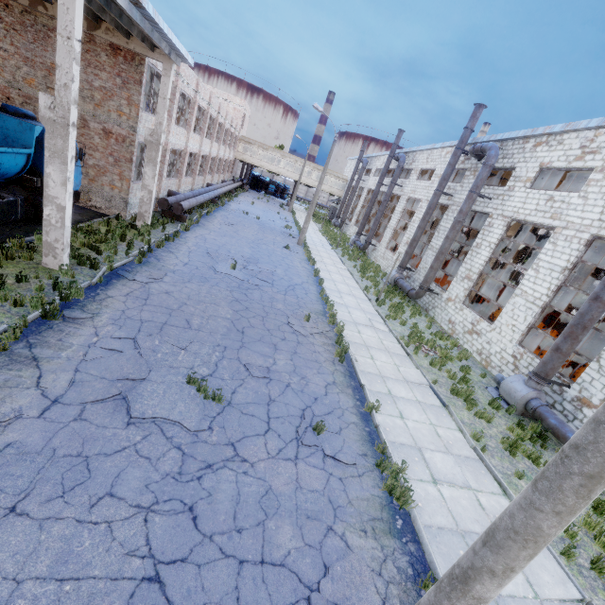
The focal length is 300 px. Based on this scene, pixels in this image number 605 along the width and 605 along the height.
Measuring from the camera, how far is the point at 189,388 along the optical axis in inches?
278

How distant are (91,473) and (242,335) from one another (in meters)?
5.59

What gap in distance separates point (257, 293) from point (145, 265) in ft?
15.3

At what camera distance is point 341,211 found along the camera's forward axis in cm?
4766

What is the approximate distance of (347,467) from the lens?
6539mm

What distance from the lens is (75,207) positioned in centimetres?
1559

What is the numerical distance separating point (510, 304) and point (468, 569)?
13.8 metres

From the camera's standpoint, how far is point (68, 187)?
8852 mm

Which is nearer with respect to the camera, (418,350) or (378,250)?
(418,350)

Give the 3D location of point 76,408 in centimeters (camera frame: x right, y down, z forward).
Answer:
(-422, 198, 564)

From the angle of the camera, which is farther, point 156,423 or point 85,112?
point 85,112

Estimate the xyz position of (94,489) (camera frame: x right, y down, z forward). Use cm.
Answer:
(-315, 282, 457)

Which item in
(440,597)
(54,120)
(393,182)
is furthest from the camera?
(393,182)

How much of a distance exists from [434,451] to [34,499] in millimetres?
8180

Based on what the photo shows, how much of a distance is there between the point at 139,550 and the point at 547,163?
20220 mm

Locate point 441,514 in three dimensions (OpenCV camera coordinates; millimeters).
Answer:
(2888, 4396, 6266)

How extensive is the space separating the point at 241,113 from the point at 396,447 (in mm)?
50930

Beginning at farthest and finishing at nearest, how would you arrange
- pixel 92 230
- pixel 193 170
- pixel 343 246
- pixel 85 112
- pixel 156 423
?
1. pixel 343 246
2. pixel 193 170
3. pixel 85 112
4. pixel 92 230
5. pixel 156 423

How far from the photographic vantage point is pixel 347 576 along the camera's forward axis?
15.2 feet

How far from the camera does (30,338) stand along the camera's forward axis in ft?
22.3

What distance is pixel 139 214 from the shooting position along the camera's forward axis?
51.7 ft

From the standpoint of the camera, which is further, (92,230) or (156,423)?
(92,230)

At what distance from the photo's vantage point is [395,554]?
5215mm
